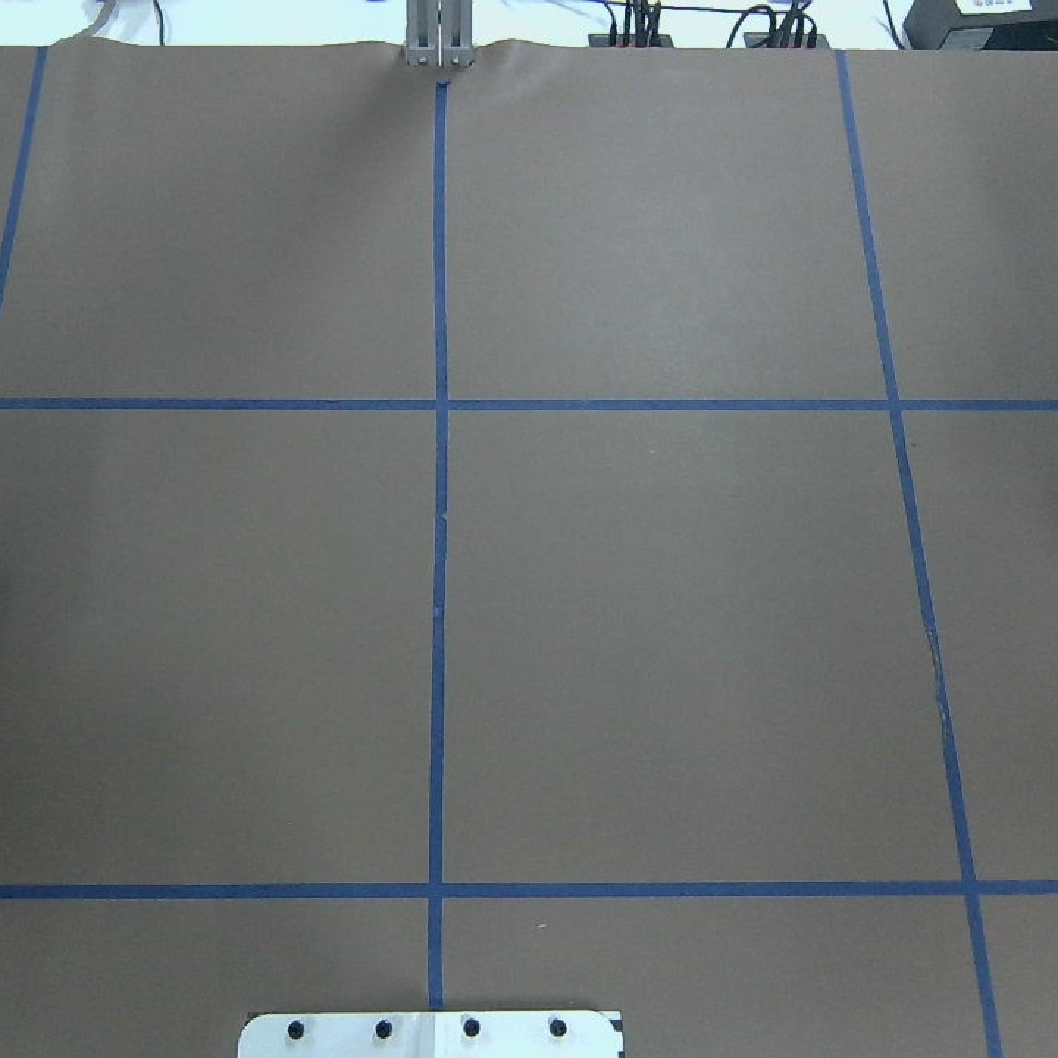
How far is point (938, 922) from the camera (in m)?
0.757
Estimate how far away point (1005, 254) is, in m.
0.966
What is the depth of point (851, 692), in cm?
81.8
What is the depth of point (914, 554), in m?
0.857
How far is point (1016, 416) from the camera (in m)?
0.900
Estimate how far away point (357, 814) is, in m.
0.779
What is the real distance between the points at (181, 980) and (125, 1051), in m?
0.056
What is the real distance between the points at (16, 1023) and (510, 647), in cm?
44.5
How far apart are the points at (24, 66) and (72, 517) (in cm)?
49.6
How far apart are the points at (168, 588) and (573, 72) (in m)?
0.647
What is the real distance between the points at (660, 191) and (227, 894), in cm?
72.9
